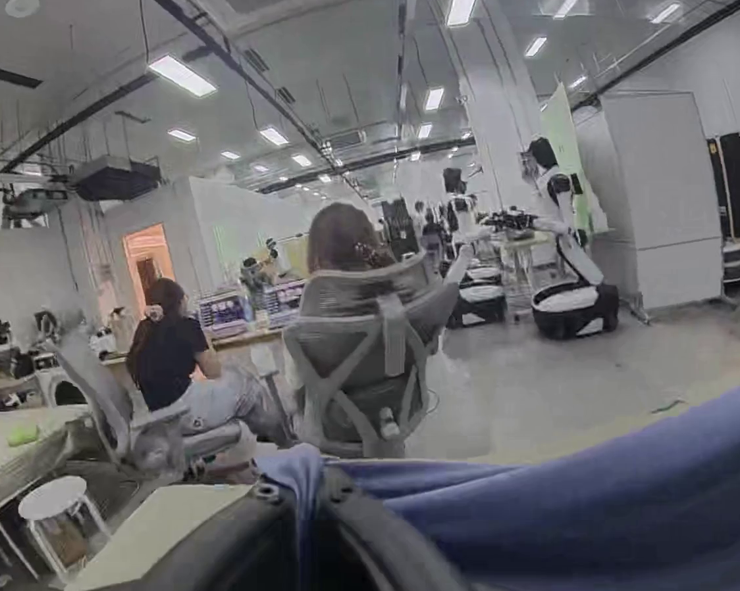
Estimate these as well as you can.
camera distance: the point at <212, 136> less than the point at <603, 388>?
Answer:
no
camera distance: the point at <381, 398> less than the point at <220, 220>?
Answer:
yes
camera distance: the point at <266, 322> less than the point at <409, 322>?
Answer:
no
Range to the point at <20, 571>? Roughly is fine. Say it as you would aloud.
Answer:
eighty-two centimetres
Measure the point at <20, 571> to the point at <212, 136>, straight line. Roughly is fine. Say it as you would aloud.
Answer:
seven hundred seventy-seven centimetres
